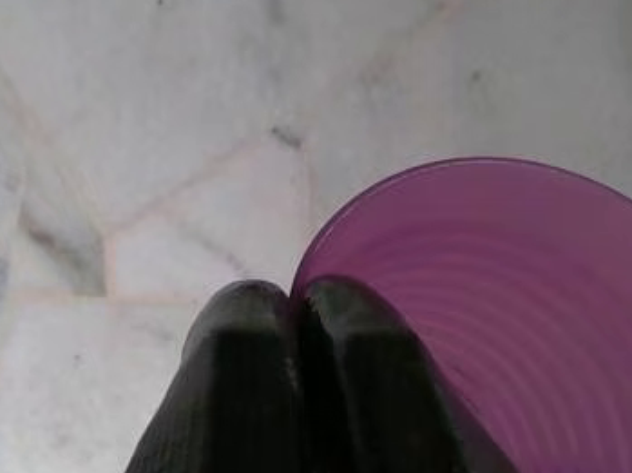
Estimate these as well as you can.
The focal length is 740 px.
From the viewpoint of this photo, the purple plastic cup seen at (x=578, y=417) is 13.1 cm away.
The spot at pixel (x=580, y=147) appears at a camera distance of 69.4 cm.
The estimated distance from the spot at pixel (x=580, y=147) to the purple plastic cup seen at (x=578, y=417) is 60.4 cm.
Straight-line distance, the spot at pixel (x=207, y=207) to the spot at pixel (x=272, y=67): 15.0 cm.
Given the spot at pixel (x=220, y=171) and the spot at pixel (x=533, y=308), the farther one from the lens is the spot at pixel (x=220, y=171).
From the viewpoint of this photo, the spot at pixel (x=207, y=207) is 70.4 cm away.
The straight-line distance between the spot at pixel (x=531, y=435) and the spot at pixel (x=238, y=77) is 62.9 cm.
